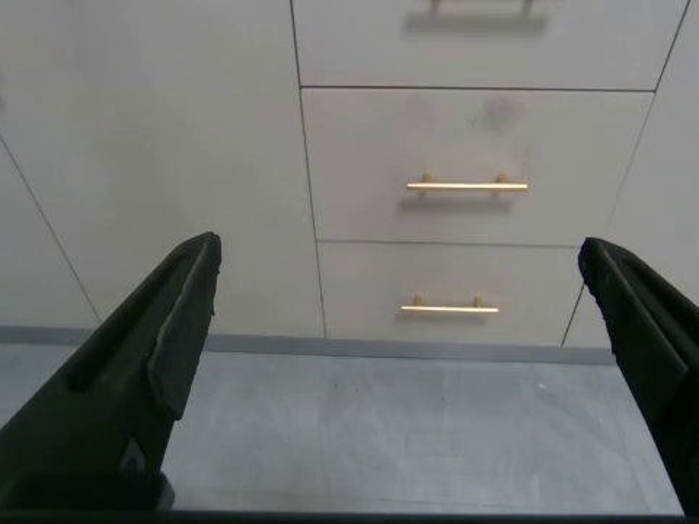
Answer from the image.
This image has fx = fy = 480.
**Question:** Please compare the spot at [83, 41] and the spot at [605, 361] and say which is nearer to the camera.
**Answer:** The spot at [83, 41]

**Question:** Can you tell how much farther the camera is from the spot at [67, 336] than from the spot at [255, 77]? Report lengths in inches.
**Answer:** 15.2 inches

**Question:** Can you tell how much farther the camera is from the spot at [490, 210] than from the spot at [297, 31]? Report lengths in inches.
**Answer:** 5.6 inches

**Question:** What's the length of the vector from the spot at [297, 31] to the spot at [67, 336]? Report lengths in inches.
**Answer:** 30.3 inches

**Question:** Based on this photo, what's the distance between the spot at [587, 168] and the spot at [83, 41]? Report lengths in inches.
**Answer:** 25.1 inches

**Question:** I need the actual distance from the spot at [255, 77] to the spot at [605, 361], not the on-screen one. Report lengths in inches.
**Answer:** 30.1 inches

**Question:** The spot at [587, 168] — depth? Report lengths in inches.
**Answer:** 24.2 inches

